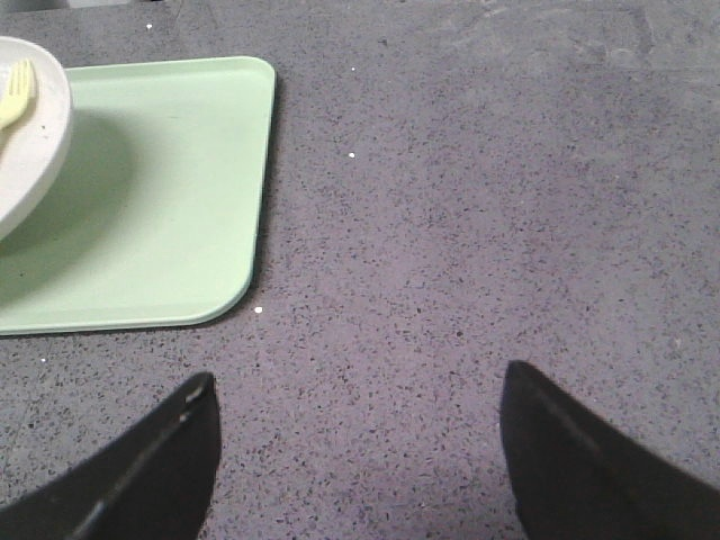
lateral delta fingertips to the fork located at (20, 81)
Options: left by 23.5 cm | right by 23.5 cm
left by 23.5 cm
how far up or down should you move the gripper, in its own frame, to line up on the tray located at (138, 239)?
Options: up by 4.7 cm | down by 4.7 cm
down by 4.7 cm
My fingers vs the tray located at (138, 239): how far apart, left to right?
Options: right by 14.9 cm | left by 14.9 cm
left by 14.9 cm
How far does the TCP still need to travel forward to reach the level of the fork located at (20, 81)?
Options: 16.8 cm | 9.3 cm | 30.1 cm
30.1 cm
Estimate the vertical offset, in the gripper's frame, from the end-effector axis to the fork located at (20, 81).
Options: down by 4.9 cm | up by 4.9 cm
up by 4.9 cm
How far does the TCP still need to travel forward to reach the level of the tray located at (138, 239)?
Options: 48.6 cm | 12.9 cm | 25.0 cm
25.0 cm
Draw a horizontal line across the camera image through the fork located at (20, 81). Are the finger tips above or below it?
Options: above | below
below
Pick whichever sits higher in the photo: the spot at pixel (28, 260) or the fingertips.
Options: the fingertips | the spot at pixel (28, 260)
the spot at pixel (28, 260)
